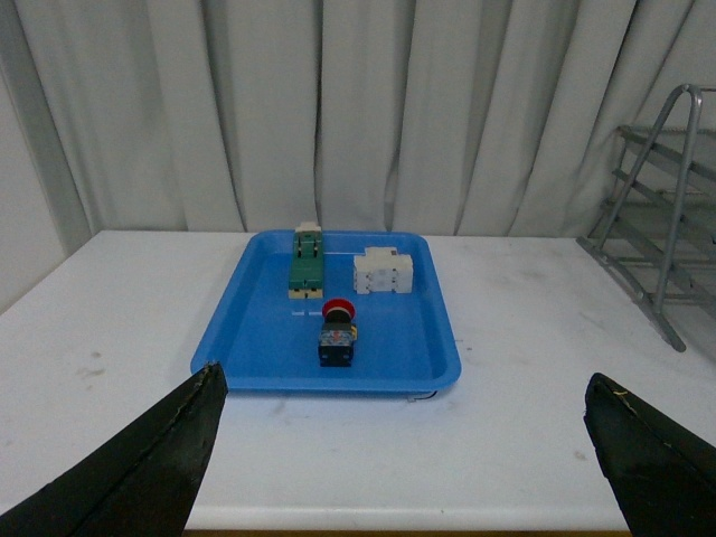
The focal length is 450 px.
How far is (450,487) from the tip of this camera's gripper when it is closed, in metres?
0.300

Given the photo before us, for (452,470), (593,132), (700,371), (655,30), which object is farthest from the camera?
(593,132)

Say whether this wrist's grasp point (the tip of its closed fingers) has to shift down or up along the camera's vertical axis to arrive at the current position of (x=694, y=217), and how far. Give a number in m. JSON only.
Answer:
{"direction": "up", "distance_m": 0.088}

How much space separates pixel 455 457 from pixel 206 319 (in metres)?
0.331

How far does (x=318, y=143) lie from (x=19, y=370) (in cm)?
46.1

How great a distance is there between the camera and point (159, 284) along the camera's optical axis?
614 millimetres

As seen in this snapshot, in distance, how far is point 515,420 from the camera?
41.6 centimetres

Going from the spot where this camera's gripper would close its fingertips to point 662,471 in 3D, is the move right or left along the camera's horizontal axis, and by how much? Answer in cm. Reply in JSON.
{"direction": "right", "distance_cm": 4.4}

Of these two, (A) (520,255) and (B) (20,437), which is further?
(A) (520,255)

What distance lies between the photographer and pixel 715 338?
523mm

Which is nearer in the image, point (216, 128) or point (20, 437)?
point (20, 437)

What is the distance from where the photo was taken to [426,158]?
25.99 inches

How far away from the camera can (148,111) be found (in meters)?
0.625

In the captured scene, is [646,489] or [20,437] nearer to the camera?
[646,489]

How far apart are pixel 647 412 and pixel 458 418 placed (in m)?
0.352

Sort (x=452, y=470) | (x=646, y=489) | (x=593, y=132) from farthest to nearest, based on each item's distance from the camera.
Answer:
(x=593, y=132), (x=452, y=470), (x=646, y=489)

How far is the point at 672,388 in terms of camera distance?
0.454m

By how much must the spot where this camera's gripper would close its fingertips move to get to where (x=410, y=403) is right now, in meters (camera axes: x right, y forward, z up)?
(0.042, 0.330, -0.103)

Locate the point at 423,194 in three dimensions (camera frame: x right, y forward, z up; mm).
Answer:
(102, 696, 126)

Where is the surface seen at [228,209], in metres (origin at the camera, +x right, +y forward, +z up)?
(-0.205, 0.712, 0.104)

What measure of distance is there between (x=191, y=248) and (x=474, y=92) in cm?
48.3

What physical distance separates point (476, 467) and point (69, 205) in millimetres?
686

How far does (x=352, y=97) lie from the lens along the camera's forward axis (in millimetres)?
611

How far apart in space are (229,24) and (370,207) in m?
0.316

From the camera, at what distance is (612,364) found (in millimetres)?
484

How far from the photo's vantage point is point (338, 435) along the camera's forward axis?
1.304ft

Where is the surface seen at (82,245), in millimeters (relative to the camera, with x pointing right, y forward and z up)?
(-447, 719, 48)
